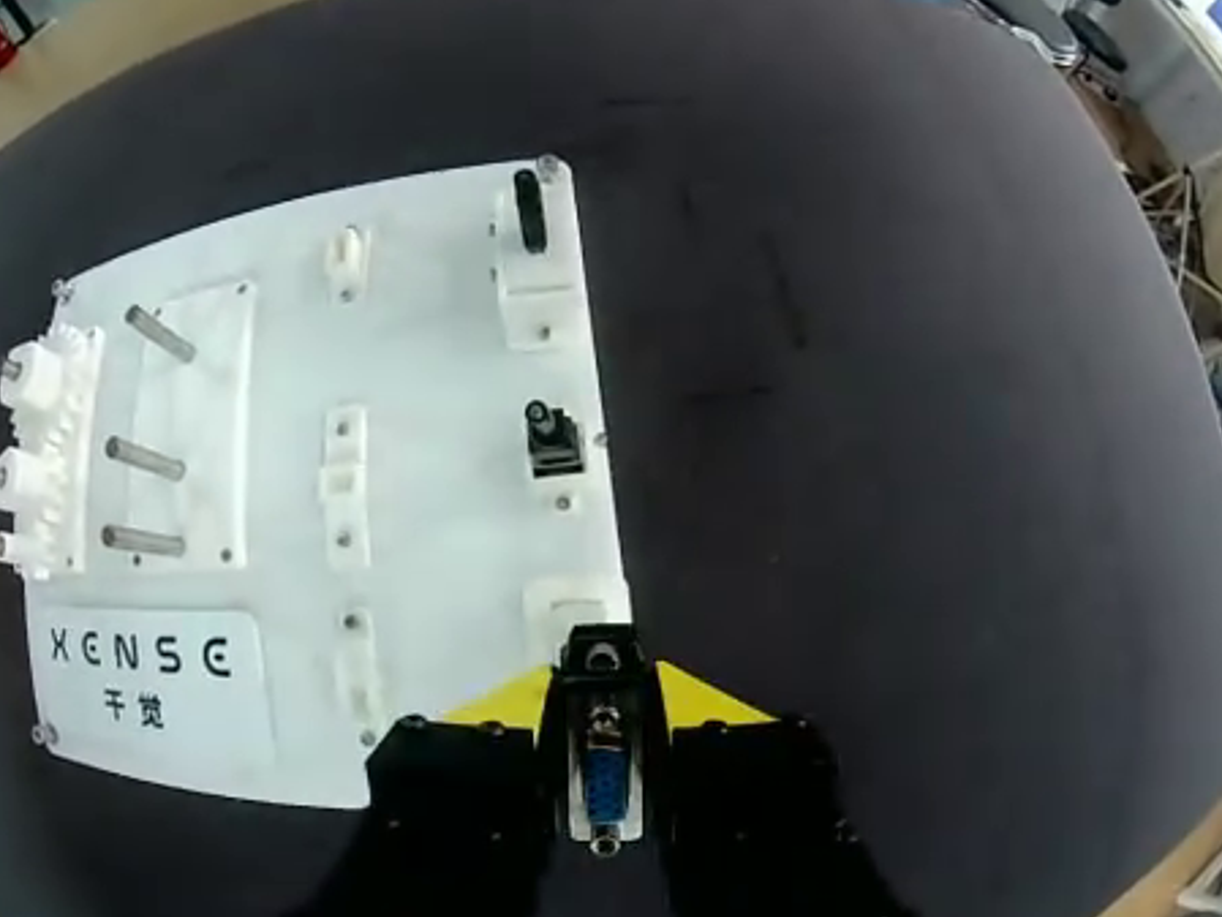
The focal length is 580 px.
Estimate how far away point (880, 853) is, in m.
0.18
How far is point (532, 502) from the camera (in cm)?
19.4
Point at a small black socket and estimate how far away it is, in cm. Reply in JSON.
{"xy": [548, 436], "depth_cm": 17.7}
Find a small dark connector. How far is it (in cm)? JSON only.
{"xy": [600, 768], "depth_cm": 9.9}
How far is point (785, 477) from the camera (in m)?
0.21
